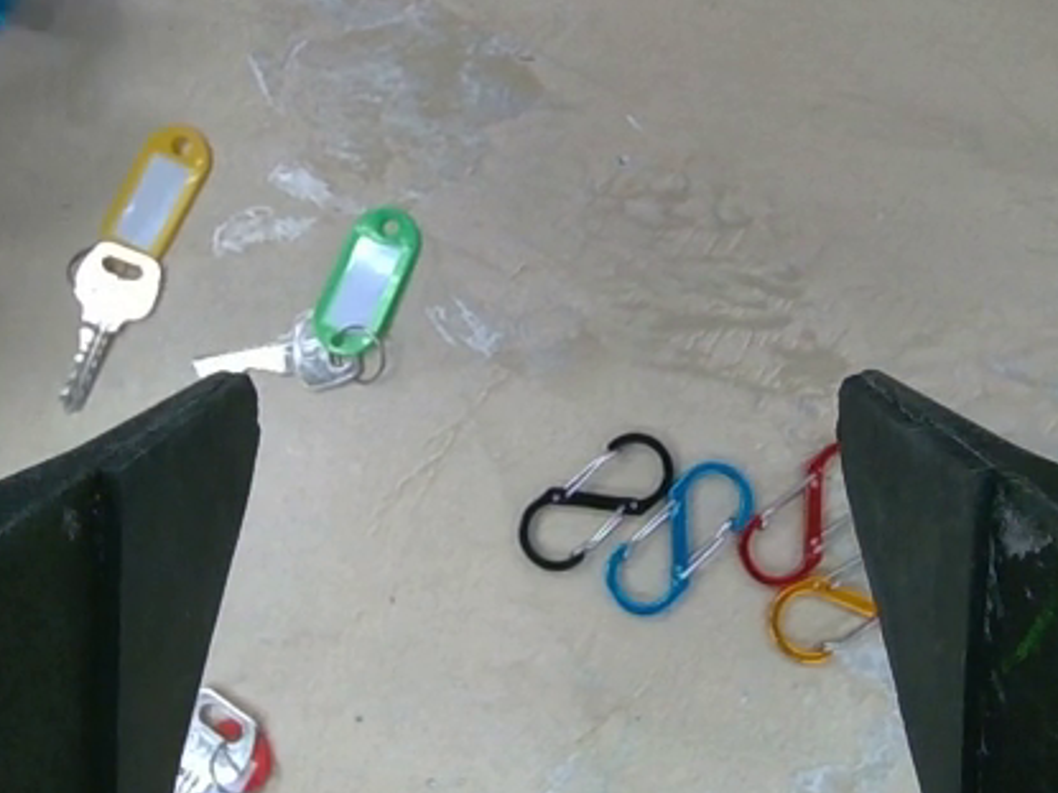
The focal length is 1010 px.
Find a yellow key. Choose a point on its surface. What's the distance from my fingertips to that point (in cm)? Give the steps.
Where the fingertips would meet: at (544, 395), depth ≈ 15.0 cm
Yellow key: at (146, 212), depth ≈ 32.0 cm
Forward = object depth - fingertip depth = 32.0 - 15.0 = 17.0 cm
Right of the fingertips ≈ -12.9 cm
Down from the fingertips ≈ -4.0 cm
Straight-line distance = √(forward² + right² + down²) = √(17.0² + (-12.9)² + (-4.0)²) = 21.7 cm
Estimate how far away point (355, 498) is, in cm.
30.2
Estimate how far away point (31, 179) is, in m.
0.327
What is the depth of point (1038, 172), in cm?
30.9
